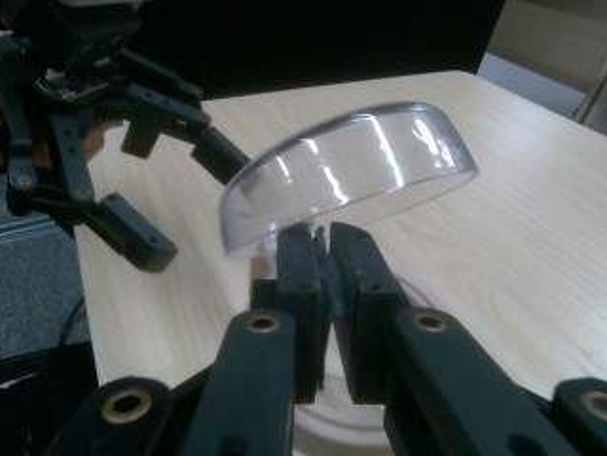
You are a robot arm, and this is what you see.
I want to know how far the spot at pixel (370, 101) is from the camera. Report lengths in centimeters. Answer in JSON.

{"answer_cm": 53.5}

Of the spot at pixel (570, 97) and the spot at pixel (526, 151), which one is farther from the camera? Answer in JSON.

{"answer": "spot at pixel (570, 97)"}

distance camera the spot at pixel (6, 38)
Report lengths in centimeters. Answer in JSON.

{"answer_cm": 18.9}

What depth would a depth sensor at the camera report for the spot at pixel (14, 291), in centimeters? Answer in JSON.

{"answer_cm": 103.1}

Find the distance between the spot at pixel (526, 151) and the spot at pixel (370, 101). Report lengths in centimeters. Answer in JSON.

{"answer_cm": 19.0}

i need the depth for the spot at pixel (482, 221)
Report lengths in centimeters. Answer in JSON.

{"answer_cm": 36.1}

